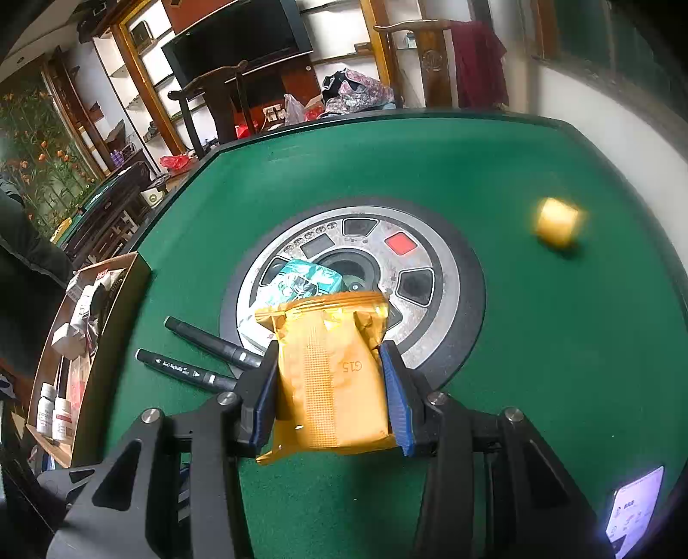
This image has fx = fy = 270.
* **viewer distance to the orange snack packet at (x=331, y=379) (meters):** 0.10
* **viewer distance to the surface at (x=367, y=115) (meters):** 0.45
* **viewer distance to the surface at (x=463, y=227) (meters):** 0.22
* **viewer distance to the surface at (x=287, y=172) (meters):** 0.38
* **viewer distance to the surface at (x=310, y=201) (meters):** 0.31
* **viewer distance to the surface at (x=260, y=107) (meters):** 1.78
